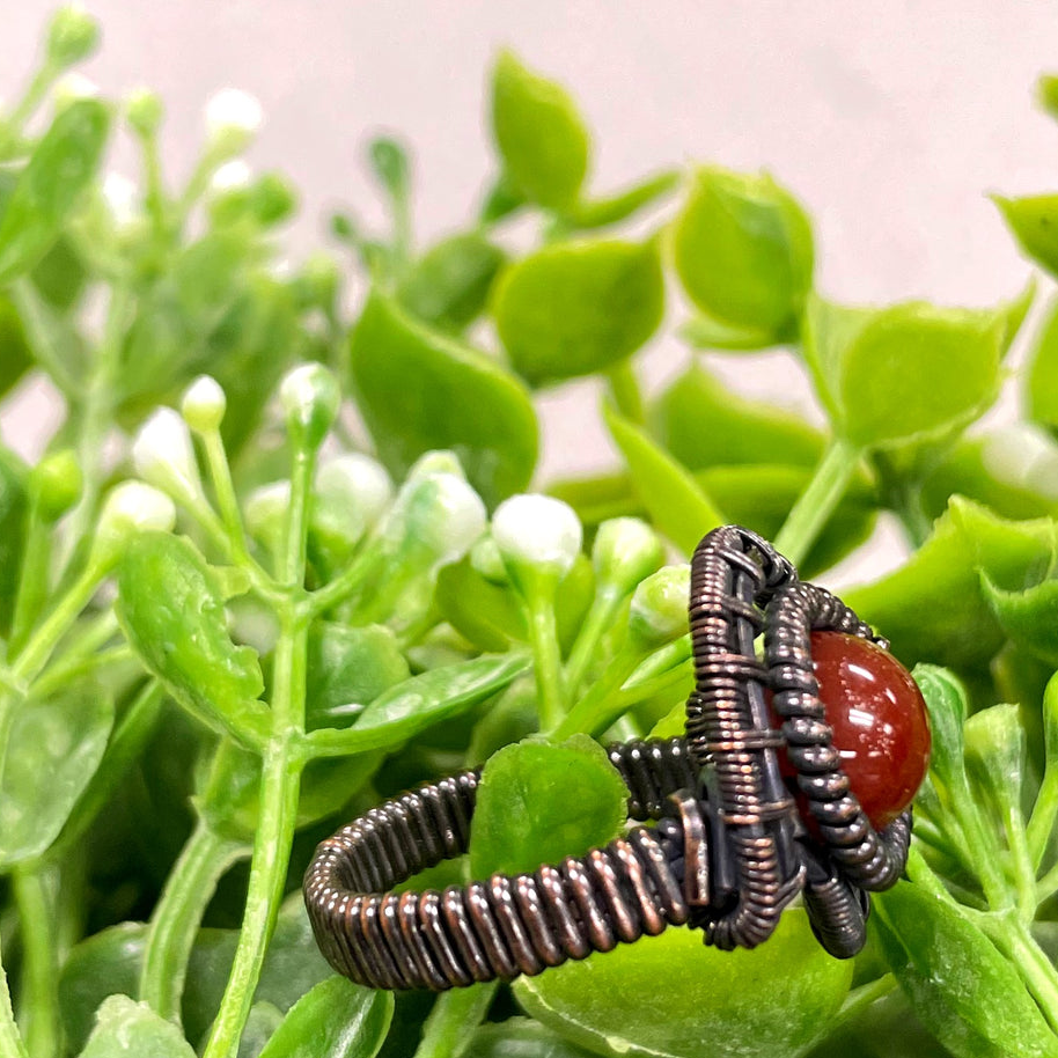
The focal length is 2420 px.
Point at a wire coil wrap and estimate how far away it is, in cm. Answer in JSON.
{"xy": [680, 803], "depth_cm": 12.1}
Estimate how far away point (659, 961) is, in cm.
12.1
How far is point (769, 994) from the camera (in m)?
0.12
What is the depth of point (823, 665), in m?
0.12
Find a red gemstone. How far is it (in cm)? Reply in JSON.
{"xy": [872, 722], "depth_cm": 12.1}
